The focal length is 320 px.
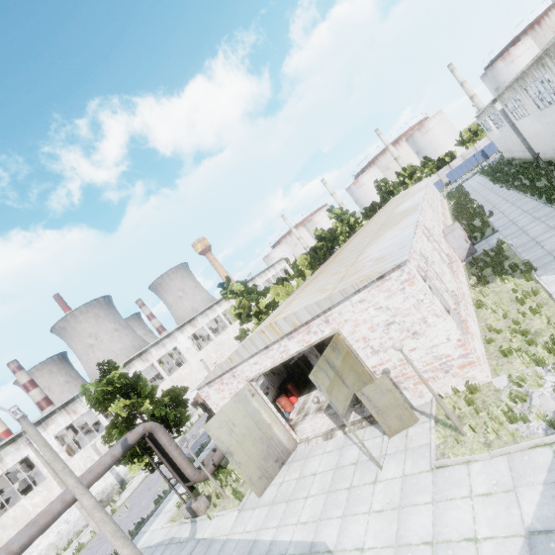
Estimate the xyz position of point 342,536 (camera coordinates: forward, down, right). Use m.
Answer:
(8.99, 7.46, 1.89)

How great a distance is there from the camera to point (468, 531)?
686 centimetres

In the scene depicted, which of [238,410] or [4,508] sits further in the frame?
[4,508]

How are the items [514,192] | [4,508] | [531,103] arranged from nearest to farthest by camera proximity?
[531,103]
[514,192]
[4,508]

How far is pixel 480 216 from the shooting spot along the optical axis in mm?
28780

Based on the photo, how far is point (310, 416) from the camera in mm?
16846

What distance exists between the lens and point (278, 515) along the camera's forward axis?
11.7m

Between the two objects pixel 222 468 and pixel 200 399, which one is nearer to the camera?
pixel 222 468

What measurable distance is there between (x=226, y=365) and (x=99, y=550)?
686 inches

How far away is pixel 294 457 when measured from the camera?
14.5 metres

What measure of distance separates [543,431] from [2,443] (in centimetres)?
3565

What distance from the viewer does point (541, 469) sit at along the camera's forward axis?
22.7 ft

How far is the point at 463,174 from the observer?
2561 inches

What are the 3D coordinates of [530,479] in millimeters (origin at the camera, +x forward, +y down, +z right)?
(6900, 4536, 5700)

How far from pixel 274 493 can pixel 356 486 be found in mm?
4454

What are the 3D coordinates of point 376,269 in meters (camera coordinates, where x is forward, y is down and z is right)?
(10.96, -0.27, 3.48)

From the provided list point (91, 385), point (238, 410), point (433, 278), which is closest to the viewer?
point (433, 278)

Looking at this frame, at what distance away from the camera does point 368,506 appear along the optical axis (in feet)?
30.5

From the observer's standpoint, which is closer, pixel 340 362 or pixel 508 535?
pixel 508 535

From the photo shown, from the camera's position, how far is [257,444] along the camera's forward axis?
1418 cm

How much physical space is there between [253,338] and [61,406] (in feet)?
89.8

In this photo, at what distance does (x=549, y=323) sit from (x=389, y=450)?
22.7 ft

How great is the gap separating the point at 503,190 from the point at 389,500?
3406cm
